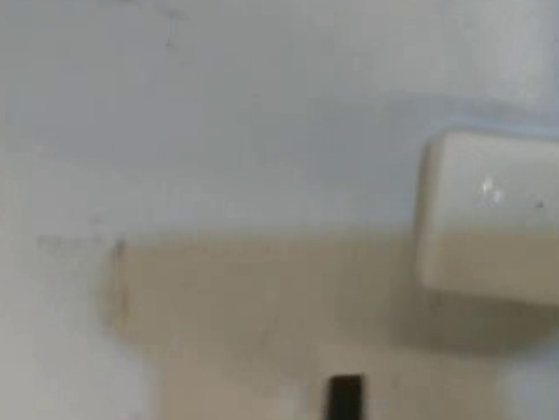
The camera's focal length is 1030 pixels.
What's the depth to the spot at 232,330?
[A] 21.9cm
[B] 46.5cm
A
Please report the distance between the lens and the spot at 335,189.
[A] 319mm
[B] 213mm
B
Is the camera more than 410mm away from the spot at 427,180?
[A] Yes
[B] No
B
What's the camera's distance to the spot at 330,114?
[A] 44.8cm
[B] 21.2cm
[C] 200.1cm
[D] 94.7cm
B
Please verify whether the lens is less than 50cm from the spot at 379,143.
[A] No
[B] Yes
B
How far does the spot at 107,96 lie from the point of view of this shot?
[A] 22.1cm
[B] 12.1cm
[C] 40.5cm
A
